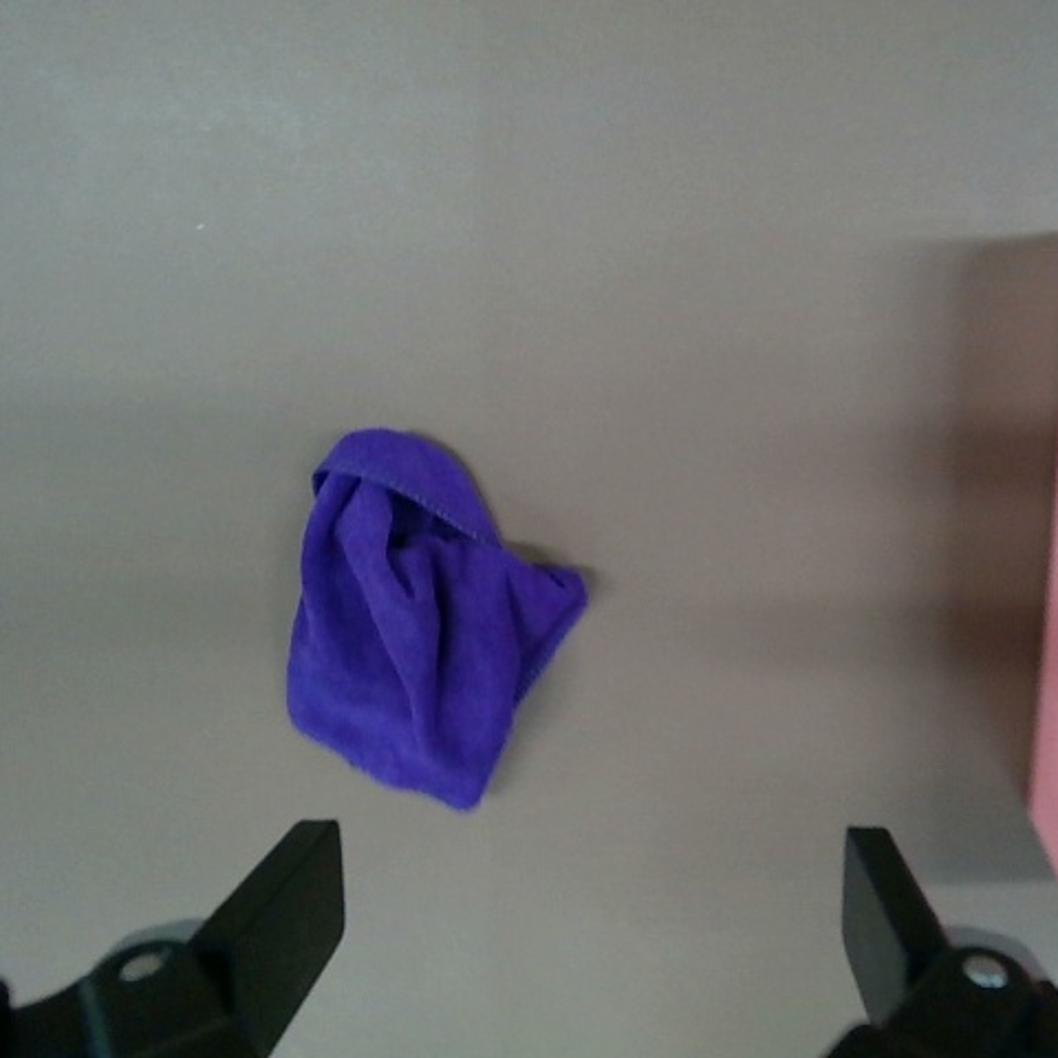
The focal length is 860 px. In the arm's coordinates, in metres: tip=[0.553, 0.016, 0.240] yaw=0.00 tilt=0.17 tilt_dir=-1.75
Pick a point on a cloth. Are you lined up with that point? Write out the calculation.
Cloth: at (422, 629)
Spot straight below the gripper: (645, 512)
Error right in the picture ~ -0.094 m
Error up in the picture ~ -0.037 m
Picture right, in the arm's axes = (cos(yaw), sin(yaw)) = (cos(0.00), sin(0.00)) = (1.000, 0.000)
Picture up, in the arm's axes = (-sin(yaw), cos(yaw)) = (0.000, 1.000)
Move = error right * picture right + error up * picture up = -0.094 * (1.000, 0.000) + (-0.037) * (0.000, 1.000) = (-0.094, -0.037) m
New position = tip + move = (0.553, 0.016) + (-0.094, -0.037) = (0.459, -0.021) m
Distance to move = sqrt((-0.094)**2 + (-0.037)**2) = 0.101 m
Lined up (within 0.02 m)? 0.101 >= 0.02, so no
